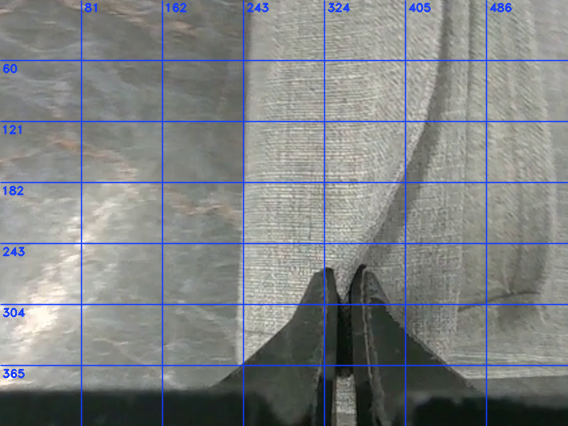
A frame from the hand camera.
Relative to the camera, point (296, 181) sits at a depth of 187 mm.
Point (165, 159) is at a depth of 192 mm.
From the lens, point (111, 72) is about 194 mm away.
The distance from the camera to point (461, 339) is 184 mm.
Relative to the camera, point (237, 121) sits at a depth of 192 mm.
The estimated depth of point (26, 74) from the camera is 194 mm.
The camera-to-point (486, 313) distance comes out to 184 mm.
